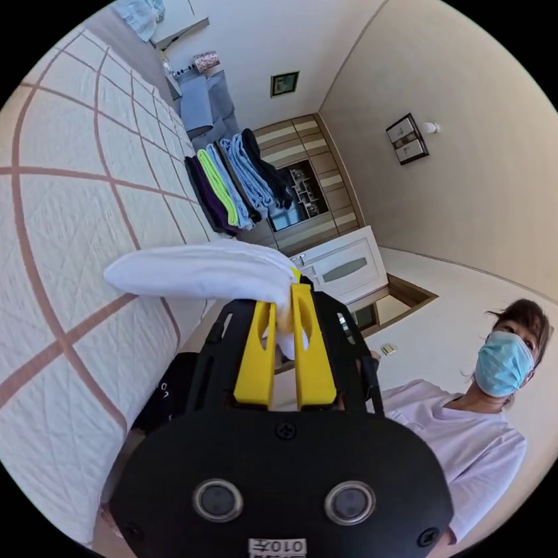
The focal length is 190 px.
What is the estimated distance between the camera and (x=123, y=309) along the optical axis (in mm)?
160

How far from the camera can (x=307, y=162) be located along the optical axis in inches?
117.78

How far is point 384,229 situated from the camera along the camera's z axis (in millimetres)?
2681

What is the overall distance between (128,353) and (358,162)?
3.43m

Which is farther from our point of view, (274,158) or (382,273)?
(274,158)

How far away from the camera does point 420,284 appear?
64.29 inches

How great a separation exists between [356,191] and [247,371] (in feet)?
12.01

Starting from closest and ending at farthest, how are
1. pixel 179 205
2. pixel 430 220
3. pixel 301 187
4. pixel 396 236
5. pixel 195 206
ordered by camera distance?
pixel 179 205, pixel 195 206, pixel 430 220, pixel 396 236, pixel 301 187

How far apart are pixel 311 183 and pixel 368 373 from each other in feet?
11.84

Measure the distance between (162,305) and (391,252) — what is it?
10.336ft

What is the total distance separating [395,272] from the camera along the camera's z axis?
2.12m

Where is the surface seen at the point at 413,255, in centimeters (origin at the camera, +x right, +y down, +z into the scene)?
(188.0, -34.8, 219.6)

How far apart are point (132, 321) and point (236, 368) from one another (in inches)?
7.10

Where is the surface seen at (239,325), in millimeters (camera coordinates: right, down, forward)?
(-20, 23, 90)

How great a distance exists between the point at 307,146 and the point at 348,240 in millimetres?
2138

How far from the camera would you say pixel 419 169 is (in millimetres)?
1493

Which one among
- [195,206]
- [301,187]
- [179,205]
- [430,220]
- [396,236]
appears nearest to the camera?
[179,205]

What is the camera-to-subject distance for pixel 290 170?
3055 millimetres

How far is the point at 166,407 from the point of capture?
242mm

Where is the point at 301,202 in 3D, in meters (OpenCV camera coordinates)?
(0.417, -1.399, 3.225)

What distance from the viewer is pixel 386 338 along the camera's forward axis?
1271 mm

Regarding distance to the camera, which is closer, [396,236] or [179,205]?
[179,205]

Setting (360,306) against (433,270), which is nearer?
(433,270)
